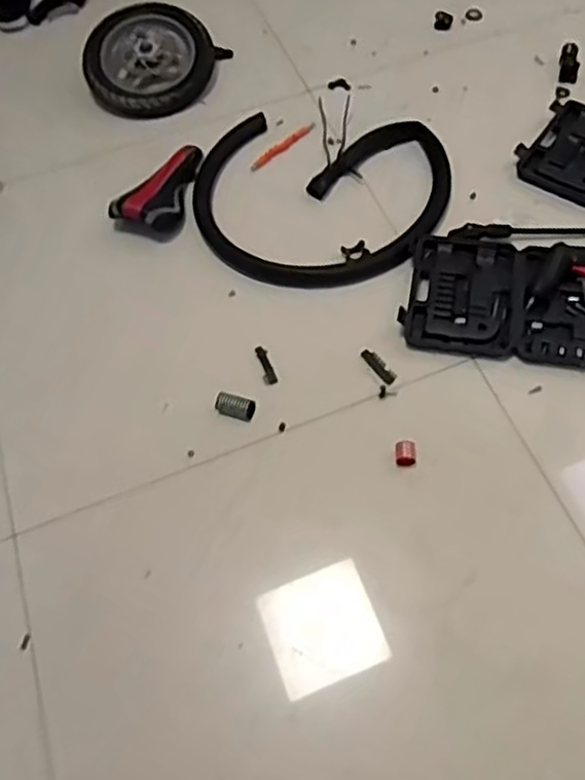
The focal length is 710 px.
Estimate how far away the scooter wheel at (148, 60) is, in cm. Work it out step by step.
Opposite edges: (81, 56), (231, 56)
Actual size ≈ 35.2 cm
Size in pixels = 231 − 81 = 150 px
Distance = focal length × actual size ÷ size in pixels = 710 × 35.2 ÷ 150 = 166.6 cm
